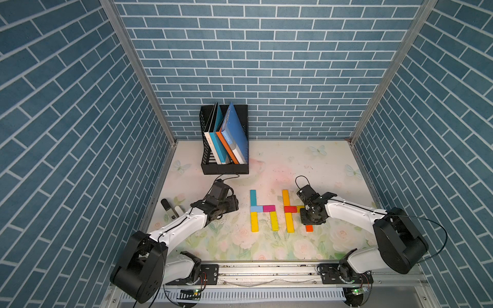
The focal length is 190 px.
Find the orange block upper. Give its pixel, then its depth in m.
(285, 195), 0.980 m
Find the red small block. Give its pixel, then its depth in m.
(287, 209), 0.937 m
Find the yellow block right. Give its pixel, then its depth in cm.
(289, 220), 89.5 cm
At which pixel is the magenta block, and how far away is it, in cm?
(266, 208), 92.0 cm
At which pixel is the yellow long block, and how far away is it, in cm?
(254, 218), 89.8 cm
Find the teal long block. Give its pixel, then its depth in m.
(253, 196), 0.981 m
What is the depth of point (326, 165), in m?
1.121
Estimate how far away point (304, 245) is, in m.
0.829
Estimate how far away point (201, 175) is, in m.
1.066
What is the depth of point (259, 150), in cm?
120.0
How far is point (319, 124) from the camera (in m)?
1.187
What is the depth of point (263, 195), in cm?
99.0
